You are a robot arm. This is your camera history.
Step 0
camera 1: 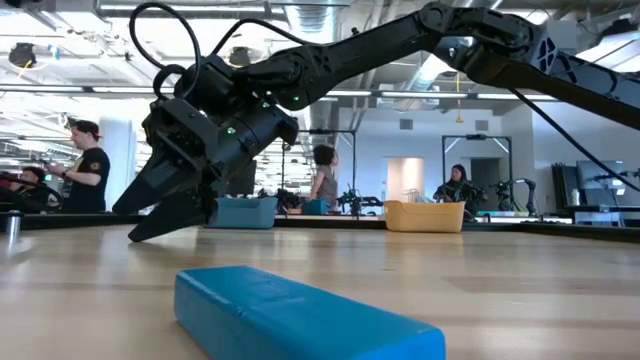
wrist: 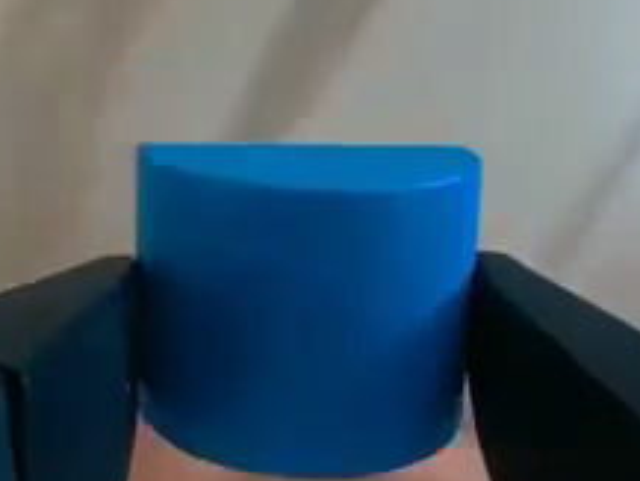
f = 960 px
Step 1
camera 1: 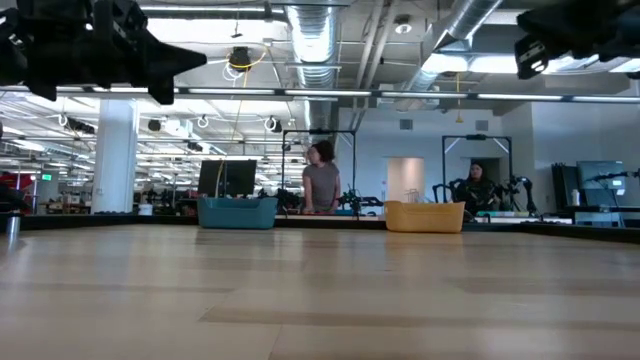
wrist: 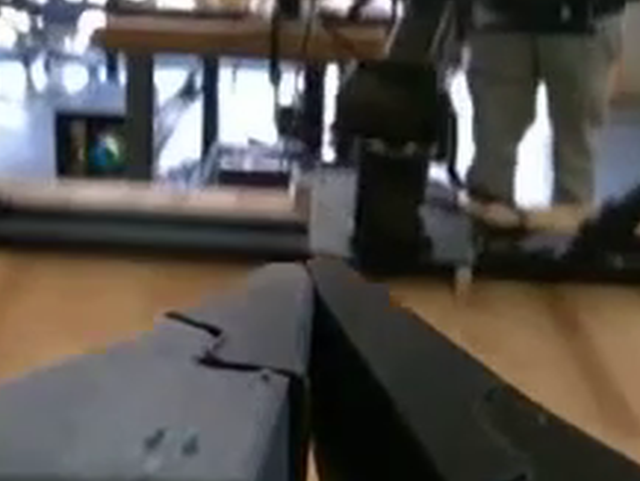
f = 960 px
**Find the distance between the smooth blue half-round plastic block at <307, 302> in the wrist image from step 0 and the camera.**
about 9.1 cm

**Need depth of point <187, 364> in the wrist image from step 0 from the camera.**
about 9.7 cm

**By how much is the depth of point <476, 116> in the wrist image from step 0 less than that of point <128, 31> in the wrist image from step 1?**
172.0 cm

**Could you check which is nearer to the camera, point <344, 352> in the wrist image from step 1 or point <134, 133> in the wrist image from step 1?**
point <344, 352> in the wrist image from step 1

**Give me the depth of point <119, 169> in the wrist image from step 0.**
about 19.9 cm

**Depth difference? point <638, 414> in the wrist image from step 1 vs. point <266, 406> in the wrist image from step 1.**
about 50.8 cm

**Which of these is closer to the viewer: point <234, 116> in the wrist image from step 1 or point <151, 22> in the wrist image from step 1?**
point <151, 22> in the wrist image from step 1

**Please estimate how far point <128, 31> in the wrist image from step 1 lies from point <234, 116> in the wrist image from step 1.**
about 143.6 cm

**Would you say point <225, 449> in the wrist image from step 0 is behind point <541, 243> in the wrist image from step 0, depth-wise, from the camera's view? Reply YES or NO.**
NO

